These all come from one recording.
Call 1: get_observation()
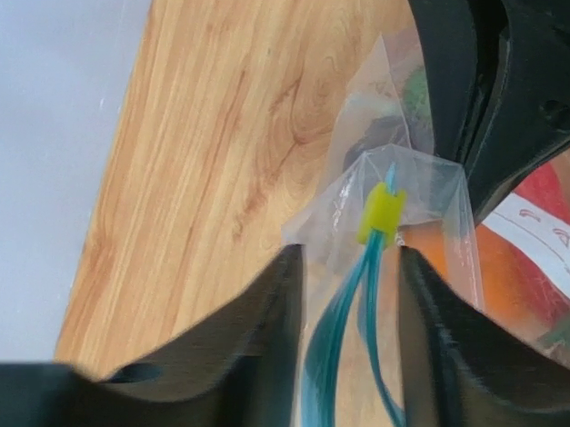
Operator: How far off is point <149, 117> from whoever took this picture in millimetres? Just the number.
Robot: 471
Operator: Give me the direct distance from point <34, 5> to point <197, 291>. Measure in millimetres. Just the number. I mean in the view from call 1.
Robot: 227
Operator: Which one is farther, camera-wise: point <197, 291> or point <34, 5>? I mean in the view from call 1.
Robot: point <197, 291>
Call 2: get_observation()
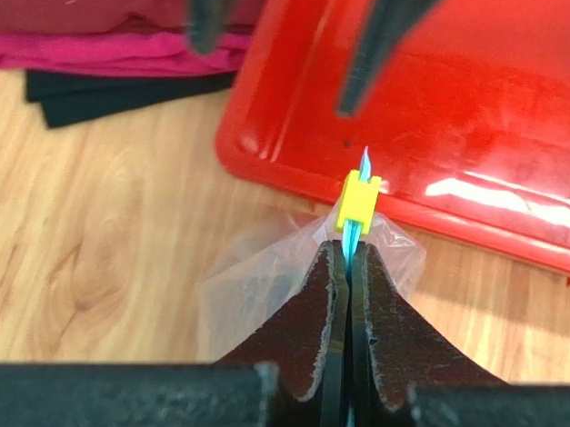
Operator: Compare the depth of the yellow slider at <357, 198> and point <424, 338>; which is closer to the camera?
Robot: point <424, 338>
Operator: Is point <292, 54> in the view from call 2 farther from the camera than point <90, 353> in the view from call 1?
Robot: Nope
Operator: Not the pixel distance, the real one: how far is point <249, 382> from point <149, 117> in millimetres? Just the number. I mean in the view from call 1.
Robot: 422
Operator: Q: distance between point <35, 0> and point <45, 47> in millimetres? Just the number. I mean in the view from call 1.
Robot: 32
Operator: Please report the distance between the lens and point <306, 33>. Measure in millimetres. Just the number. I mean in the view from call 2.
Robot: 419
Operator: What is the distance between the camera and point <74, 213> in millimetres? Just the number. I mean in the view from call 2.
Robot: 433
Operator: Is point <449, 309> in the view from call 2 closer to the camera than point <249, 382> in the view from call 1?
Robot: Nope
